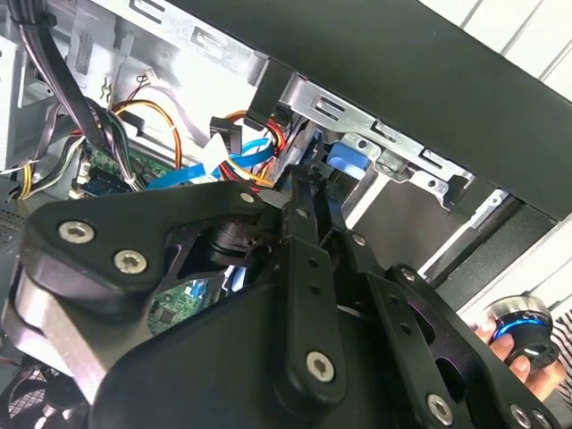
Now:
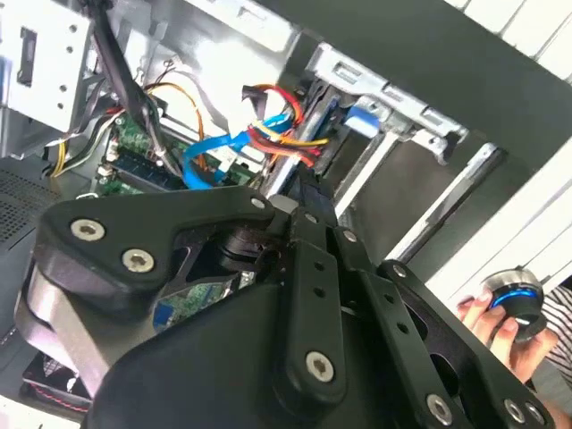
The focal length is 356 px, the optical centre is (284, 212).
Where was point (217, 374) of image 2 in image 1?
on the gripper
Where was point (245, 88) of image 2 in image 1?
[214, 121]
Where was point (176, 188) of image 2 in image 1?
hidden
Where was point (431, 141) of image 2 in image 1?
[431, 184]
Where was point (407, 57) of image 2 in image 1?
[401, 91]
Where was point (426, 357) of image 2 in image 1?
on the gripper
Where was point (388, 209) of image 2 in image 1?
[383, 242]
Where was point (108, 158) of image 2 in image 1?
[79, 181]
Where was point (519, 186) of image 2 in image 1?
[536, 239]
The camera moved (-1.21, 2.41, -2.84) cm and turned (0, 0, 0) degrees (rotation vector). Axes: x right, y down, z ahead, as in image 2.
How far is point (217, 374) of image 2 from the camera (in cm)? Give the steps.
In image 1: it moves with the camera, so can't triangulate
Estimated depth ~ 6.0 cm
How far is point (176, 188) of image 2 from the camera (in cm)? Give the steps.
In image 1: hidden, so can't triangulate
Estimated depth ~ 34.4 cm
